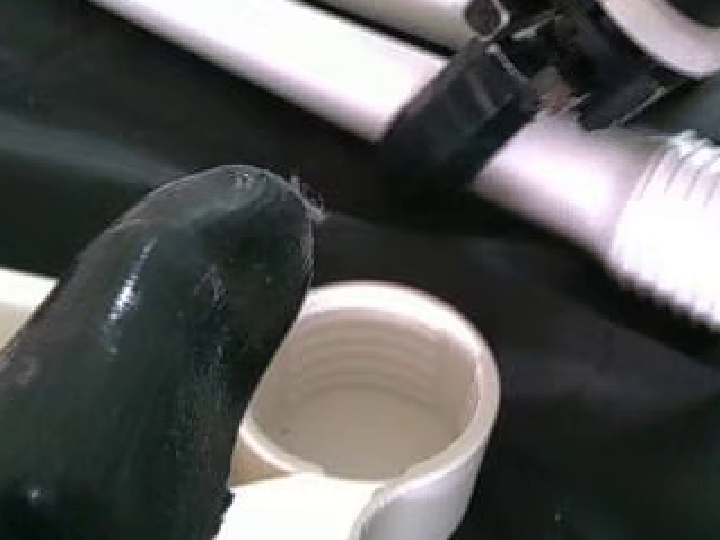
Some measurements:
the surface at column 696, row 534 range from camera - 8.1 in.
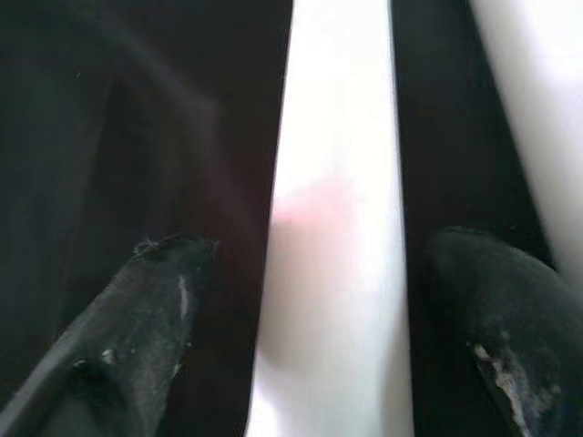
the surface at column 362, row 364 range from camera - 3.2 in.
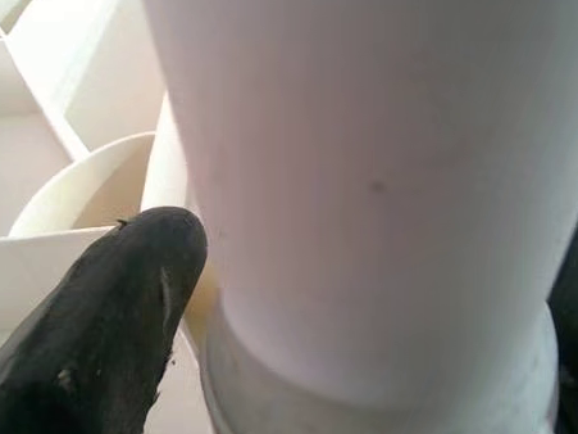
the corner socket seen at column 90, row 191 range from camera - 6.0 in.
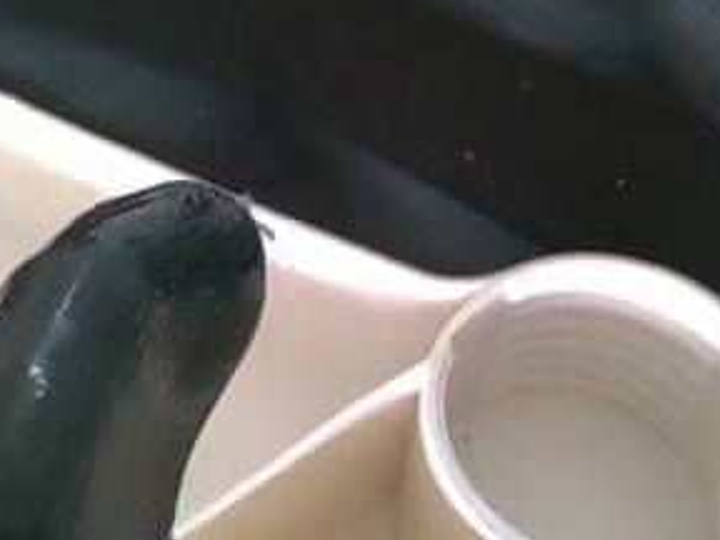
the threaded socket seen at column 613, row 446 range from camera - 6.2 in.
